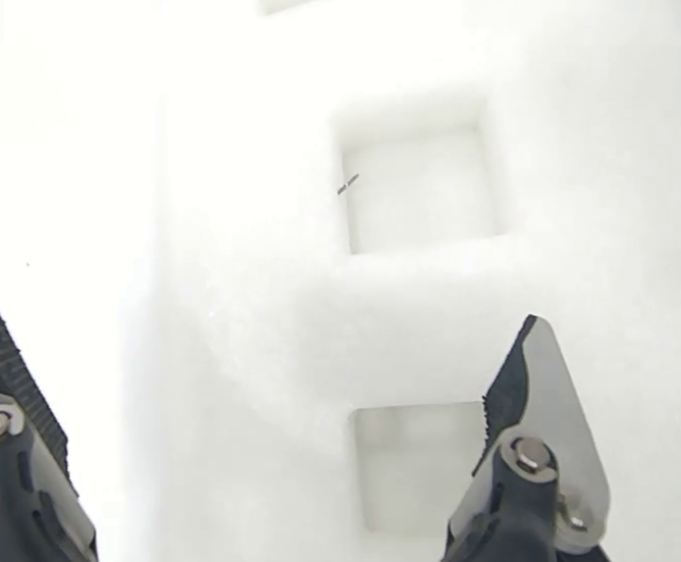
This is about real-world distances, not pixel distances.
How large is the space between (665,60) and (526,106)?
41mm

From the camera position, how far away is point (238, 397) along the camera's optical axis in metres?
0.15

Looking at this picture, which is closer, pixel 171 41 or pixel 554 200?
pixel 554 200

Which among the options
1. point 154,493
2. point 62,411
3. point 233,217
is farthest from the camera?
point 62,411

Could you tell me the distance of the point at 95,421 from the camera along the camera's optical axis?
0.19 meters

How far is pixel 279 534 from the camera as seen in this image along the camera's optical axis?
0.457 feet

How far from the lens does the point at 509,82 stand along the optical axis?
0.16m

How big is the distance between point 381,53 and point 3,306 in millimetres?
197

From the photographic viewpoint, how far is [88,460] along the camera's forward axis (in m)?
0.19

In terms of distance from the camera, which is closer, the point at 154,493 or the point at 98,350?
the point at 154,493

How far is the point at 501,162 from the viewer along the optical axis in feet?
0.52

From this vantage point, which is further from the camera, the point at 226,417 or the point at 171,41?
the point at 171,41

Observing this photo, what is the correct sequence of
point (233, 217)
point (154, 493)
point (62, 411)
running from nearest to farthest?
1. point (154, 493)
2. point (233, 217)
3. point (62, 411)

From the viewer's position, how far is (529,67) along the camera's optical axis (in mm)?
161

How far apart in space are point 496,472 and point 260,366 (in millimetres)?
83

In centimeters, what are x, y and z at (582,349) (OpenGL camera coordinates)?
(6.5, -1.9, -14.0)

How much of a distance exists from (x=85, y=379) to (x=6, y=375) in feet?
0.40

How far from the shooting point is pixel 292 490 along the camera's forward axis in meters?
0.14

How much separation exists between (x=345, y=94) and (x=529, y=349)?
106 mm

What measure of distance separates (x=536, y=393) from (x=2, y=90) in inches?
11.21

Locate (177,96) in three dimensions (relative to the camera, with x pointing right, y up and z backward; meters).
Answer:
(-0.060, 0.069, -0.178)

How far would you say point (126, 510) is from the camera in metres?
0.14

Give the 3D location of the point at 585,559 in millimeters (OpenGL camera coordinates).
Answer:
(41, -47, -85)
